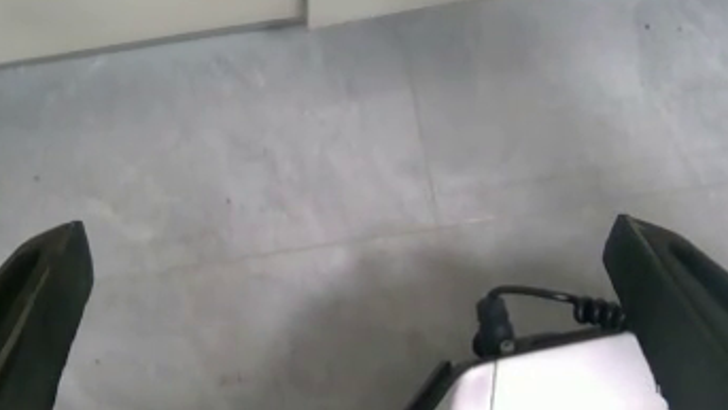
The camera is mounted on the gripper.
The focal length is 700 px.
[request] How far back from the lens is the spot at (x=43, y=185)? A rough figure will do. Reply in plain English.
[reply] 30 in from the camera.
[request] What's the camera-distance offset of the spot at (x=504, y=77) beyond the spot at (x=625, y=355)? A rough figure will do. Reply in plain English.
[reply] About 12 in.
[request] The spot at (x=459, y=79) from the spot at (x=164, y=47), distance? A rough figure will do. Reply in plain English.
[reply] My estimate is 14 in.
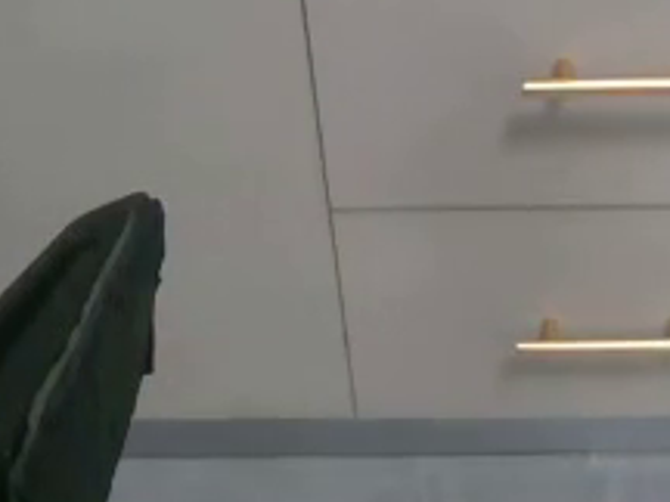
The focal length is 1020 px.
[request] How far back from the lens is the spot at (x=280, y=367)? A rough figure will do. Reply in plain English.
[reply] 32 in from the camera.
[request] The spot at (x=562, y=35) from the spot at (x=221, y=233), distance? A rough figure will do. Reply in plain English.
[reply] My estimate is 11 in.
